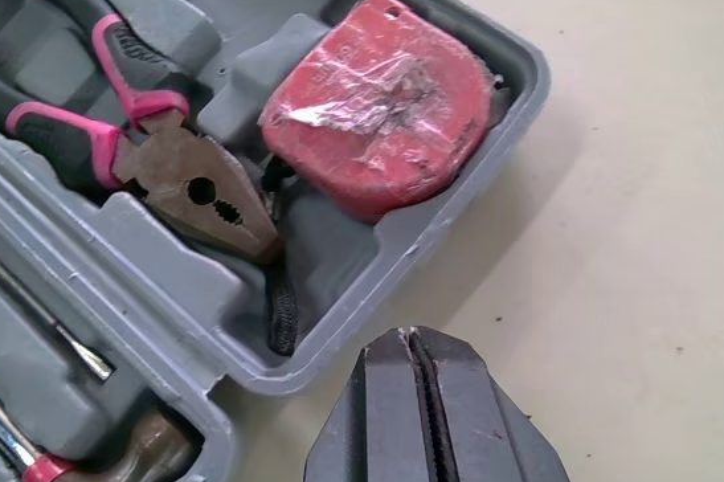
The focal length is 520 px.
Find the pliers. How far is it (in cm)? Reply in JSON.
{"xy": [191, 186], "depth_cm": 14.9}
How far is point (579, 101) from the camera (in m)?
0.145
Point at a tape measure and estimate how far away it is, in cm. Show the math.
Location: (377, 105)
Opposite edges: (321, 190), (444, 32)
Size in the image = sqrt((444 - 321)^2 + (190 - 32)^2) = 200 px
Physical size ≈ 5.4 cm
Depth = focal length * physical size / size in the image = 520 * 5.4 / 200 = 14.0 cm
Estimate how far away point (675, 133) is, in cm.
13.9
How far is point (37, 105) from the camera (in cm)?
16.4
